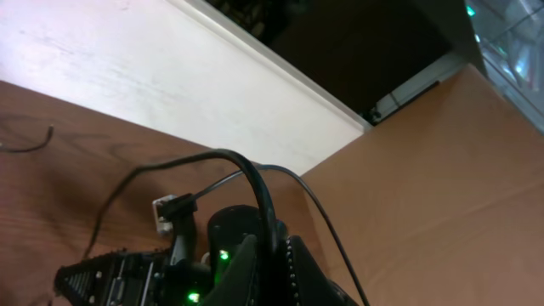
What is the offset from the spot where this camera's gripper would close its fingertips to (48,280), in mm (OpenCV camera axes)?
(-378, 181, 363)

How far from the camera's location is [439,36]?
3.079 feet

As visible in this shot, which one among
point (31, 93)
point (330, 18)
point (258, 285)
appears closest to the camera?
point (258, 285)

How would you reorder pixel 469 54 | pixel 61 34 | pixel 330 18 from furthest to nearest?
1. pixel 330 18
2. pixel 469 54
3. pixel 61 34

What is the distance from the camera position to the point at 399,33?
0.996 meters

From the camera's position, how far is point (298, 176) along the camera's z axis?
4.129 feet

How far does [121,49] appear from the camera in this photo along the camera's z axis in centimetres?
57.7

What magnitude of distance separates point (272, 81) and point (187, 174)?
1.183 ft

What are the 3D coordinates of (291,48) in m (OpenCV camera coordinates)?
(0.086, -0.503, 1.320)

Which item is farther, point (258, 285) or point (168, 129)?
point (168, 129)

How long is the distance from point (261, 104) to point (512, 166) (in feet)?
2.343

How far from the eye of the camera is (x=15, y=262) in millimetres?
443

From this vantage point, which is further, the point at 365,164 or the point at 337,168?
the point at 337,168

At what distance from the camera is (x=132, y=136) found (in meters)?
0.731

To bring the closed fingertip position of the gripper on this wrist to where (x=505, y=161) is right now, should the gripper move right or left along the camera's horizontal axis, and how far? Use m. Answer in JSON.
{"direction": "right", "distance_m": 0.641}

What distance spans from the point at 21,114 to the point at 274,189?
0.765m

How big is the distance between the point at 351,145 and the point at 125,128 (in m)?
0.806

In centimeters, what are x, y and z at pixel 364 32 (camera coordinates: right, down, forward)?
(34.7, -46.3, 105.7)

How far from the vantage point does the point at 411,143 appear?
948mm

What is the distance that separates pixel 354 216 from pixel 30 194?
92.9 cm

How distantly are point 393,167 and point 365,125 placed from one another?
0.202 metres

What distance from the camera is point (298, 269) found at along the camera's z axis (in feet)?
0.225

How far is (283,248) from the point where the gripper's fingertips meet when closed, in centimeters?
1.1

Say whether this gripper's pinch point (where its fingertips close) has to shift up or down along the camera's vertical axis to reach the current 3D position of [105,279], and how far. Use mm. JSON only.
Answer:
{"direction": "down", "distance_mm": 78}

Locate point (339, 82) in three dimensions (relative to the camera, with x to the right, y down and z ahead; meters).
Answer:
(0.271, -0.295, 1.143)

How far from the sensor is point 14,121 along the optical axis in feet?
1.790
